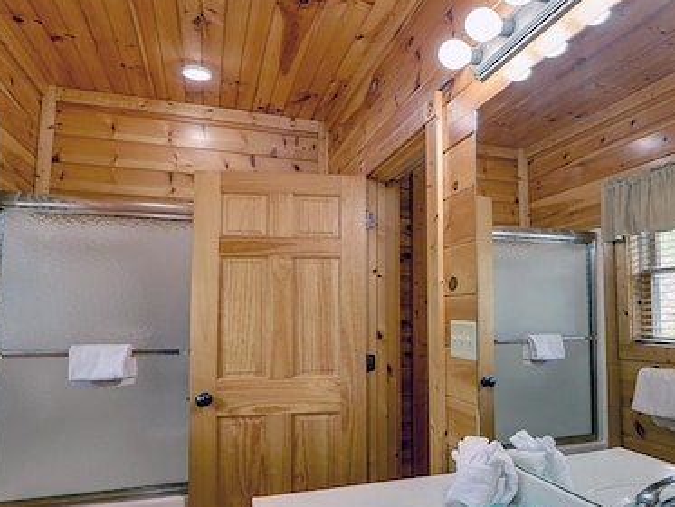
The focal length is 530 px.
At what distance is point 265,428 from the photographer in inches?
96.1

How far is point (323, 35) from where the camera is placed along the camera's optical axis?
2.34 meters

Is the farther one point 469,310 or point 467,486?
point 469,310

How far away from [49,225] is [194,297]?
70 centimetres

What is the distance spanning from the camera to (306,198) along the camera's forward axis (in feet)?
8.42

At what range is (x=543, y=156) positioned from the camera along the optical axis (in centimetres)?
119

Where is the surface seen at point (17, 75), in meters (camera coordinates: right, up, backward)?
(-1.42, 0.80, -2.73)

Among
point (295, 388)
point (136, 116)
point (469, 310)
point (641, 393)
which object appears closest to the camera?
point (641, 393)

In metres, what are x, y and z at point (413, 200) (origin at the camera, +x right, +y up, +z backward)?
(0.47, 0.32, -3.16)

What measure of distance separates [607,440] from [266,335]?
174cm

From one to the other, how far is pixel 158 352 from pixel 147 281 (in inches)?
13.2

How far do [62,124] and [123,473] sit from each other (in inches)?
71.9

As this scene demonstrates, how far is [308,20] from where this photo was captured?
2.25 meters

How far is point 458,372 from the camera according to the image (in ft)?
5.03

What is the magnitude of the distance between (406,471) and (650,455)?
242 centimetres

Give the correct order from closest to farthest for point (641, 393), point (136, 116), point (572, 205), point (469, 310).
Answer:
point (641, 393), point (572, 205), point (469, 310), point (136, 116)

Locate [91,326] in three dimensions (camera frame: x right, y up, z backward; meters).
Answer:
(-1.07, -0.33, -2.57)

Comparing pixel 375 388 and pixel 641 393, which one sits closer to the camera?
pixel 641 393

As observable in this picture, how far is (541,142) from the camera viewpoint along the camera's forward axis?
1.21 meters

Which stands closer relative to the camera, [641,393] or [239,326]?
[641,393]

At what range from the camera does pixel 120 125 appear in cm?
318

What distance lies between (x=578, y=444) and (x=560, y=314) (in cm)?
29

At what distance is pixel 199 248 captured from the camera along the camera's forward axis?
2516mm
